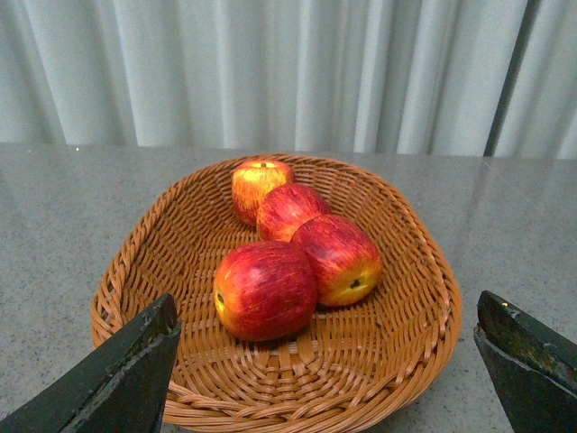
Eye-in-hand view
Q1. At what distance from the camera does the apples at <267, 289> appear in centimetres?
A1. around 23.0 centimeters

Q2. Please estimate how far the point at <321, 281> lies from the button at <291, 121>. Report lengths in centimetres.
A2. I can't find the button in this picture.

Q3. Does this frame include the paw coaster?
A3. no

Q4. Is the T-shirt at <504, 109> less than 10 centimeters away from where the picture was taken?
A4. I don't see any T-shirt in this image.

